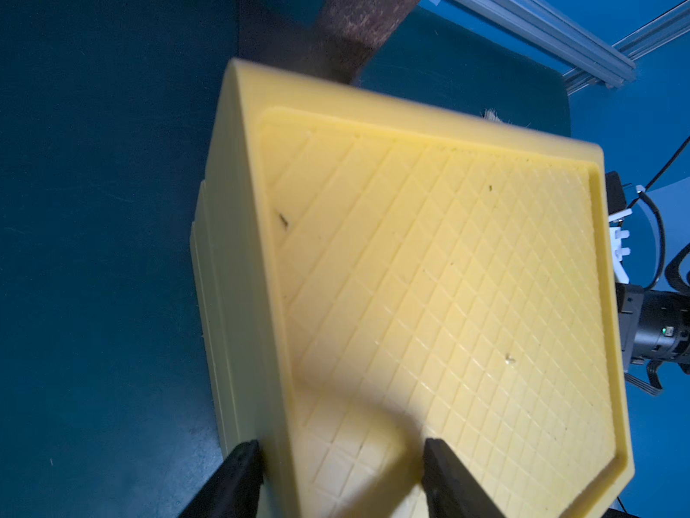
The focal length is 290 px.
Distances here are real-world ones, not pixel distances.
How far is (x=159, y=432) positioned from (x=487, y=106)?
586mm

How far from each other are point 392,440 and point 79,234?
26.7cm

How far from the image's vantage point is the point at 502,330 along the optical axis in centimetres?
11.5

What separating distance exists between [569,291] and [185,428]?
29.7cm

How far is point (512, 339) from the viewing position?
0.388 ft

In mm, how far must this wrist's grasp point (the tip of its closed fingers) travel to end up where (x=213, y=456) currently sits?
232

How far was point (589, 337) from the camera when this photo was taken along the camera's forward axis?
0.148 metres

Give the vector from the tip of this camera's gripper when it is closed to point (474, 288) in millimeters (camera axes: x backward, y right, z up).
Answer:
(-15, 49, 42)

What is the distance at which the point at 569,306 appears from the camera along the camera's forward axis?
14.1cm

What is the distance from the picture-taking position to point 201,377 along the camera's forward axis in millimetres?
257

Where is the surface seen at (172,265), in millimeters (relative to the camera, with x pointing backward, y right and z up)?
(-251, -149, -5)

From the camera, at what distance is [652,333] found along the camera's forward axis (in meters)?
0.226

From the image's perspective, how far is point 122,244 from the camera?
0.236 meters

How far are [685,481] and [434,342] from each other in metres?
0.790

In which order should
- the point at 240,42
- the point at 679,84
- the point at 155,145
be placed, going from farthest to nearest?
the point at 679,84 > the point at 240,42 > the point at 155,145

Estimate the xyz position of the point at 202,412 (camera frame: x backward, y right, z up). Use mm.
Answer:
(-256, -127, -128)

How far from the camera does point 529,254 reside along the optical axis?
127mm

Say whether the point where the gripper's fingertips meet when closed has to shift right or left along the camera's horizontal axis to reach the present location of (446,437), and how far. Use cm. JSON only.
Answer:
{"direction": "right", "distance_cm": 3.5}

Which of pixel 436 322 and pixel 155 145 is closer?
pixel 436 322

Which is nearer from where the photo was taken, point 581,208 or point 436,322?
point 436,322

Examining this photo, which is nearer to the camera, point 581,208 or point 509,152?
point 509,152

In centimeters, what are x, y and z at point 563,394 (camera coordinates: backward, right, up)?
(-13.3, 10.2, -5.9)

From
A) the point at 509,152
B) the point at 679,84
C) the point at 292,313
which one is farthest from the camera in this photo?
the point at 679,84

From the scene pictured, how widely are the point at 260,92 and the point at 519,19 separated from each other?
585 millimetres

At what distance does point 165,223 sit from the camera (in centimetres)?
25.1

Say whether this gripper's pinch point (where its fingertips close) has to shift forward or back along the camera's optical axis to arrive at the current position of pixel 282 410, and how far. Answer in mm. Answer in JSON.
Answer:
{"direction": "back", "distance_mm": 21}
